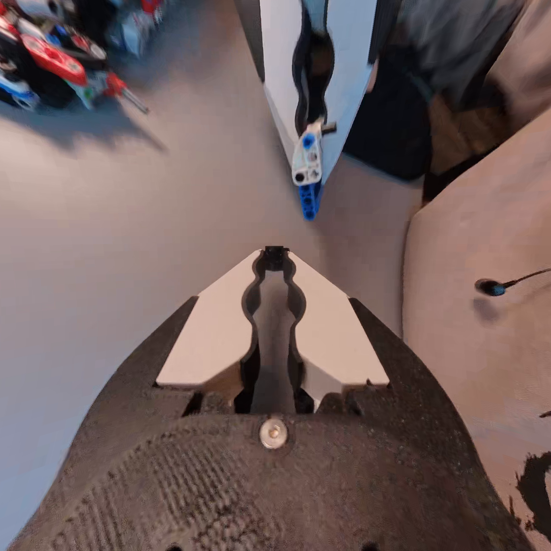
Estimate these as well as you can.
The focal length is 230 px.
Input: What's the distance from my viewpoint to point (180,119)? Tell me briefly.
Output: Close to 165 millimeters.
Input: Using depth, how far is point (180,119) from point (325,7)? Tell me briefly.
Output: About 109 millimeters.
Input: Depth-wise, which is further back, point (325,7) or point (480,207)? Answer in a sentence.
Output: It would be point (480,207).
